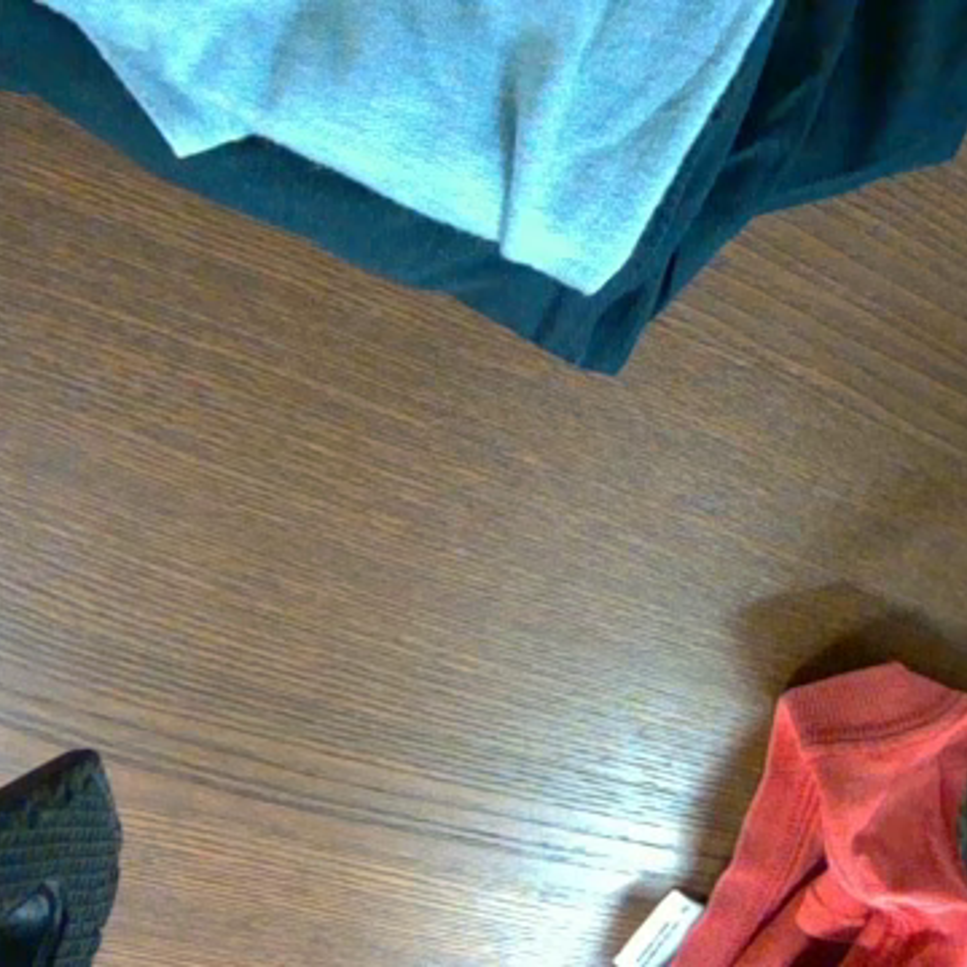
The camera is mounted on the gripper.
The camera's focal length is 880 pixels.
sideways move needed to align with the fabric near (844, 890) in millimeters? Tell me briefly. Looks like 84mm to the right.
The fabric near (844, 890): still ahead of the fingertips after they advance 43mm in the direction they face? Yes
vertical gripper-frame offset to the fabric near (844, 890) in millimeters? Tell me briefly. Should be 137mm down.
